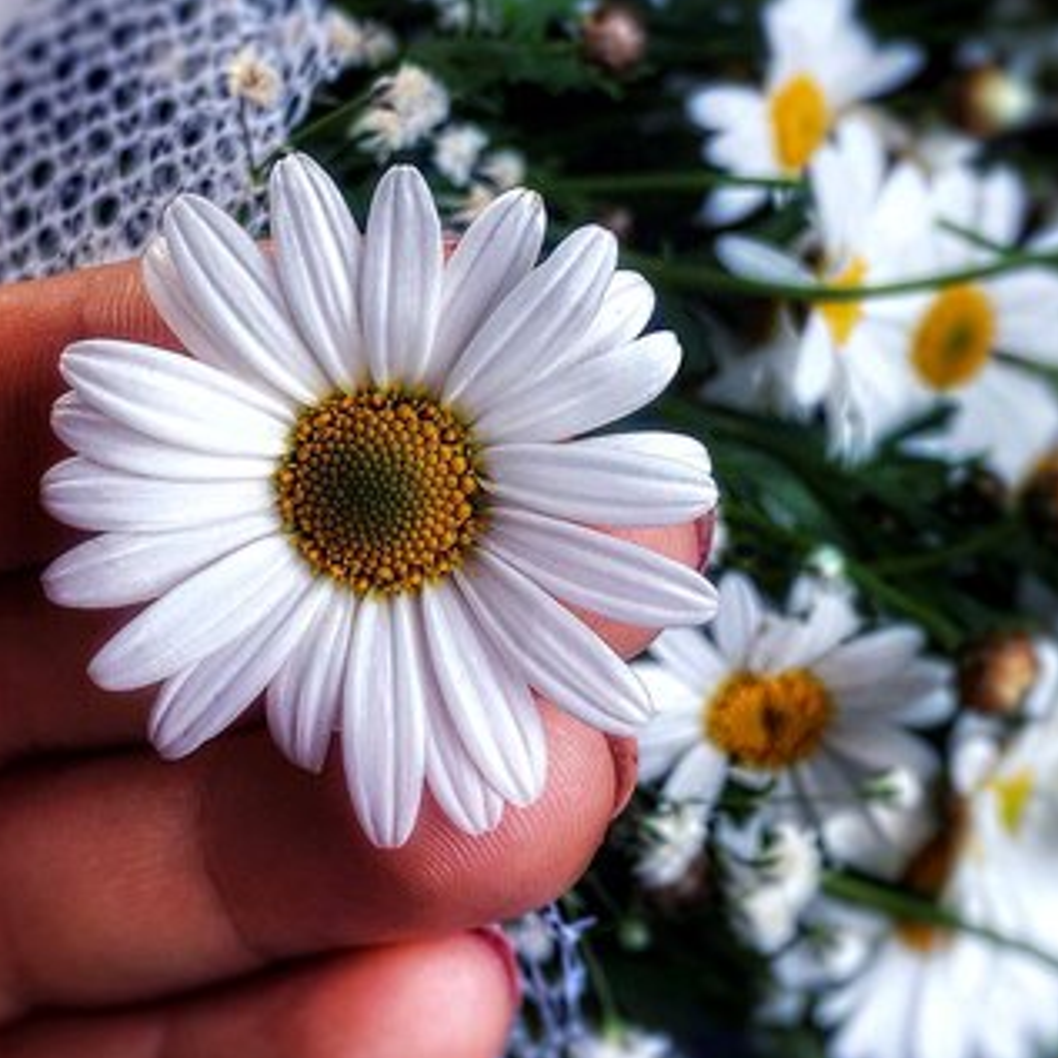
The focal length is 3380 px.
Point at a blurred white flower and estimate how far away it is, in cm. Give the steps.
Location: (846, 258)
Edges: (839, 448), (856, 121)
Size in pixels = sqrt((856 - 839)^2 + (448 - 121)^2) = 327 px
Real size: about 2.6 cm
Distance from the camera = focal length * real size / size in pixels = 3380 * 2.6 / 327 = 26.9 cm
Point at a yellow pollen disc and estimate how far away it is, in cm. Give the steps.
Location: (382, 488)
Edges: (295, 425), (465, 552)
Size in pixels = sqrt((465 - 295)^2 + (552 - 425)^2) = 212 px
Real size: about 1.5 cm
Distance from the camera = focal length * real size / size in pixels = 3380 * 1.5 / 212 = 23.9 cm
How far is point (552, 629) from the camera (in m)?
0.227
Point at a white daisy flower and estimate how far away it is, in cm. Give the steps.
Location: (375, 492)
Edges: (81, 345), (642, 692)
Size in pixels = sqrt((642 - 81)^2 + (692 - 345)^2) = 660 px
Real size: about 4.5 cm
Distance from the camera = focal length * real size / size in pixels = 3380 * 4.5 / 660 = 23.0 cm
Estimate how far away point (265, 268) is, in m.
0.230
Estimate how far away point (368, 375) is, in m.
0.233
